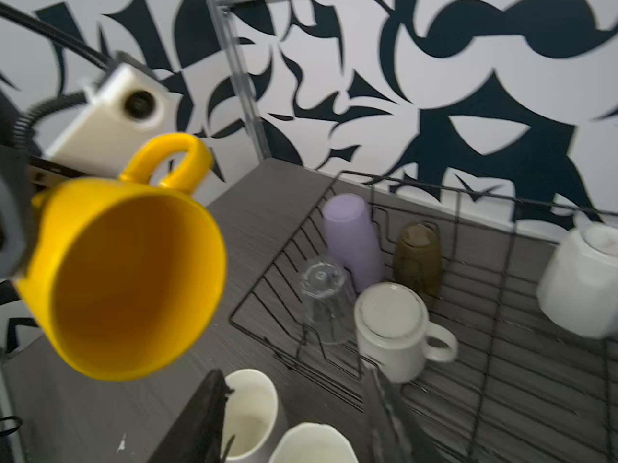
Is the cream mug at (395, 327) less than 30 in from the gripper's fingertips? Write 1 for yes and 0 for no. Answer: 1
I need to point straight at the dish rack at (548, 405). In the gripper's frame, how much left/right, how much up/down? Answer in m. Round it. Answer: 0.29 m to the right; 0.27 m down
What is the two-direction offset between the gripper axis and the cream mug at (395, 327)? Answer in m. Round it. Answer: 0.11 m to the right; 0.19 m down
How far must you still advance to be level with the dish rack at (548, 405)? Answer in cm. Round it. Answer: Roughly 16 cm
